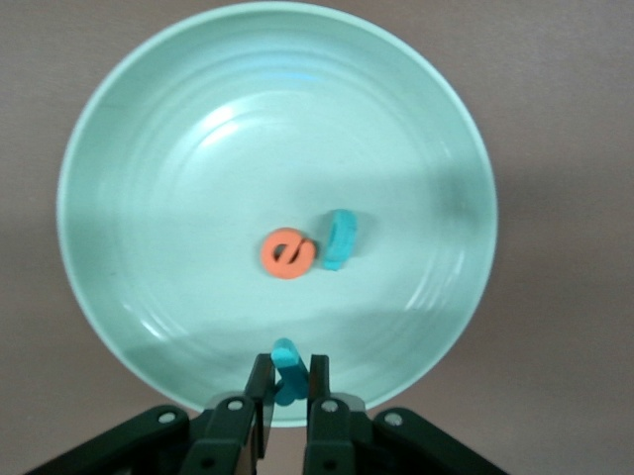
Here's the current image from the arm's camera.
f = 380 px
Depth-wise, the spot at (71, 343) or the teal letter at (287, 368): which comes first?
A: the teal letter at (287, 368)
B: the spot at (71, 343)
A
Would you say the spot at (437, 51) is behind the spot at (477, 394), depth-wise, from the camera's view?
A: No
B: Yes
A
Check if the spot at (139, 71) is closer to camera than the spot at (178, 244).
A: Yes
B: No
A
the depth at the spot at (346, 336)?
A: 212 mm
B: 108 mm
A
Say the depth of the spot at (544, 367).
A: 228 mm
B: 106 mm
A
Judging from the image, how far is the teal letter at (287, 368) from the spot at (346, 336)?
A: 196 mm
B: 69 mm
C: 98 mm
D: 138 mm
B
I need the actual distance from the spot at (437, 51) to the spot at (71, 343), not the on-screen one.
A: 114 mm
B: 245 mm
B
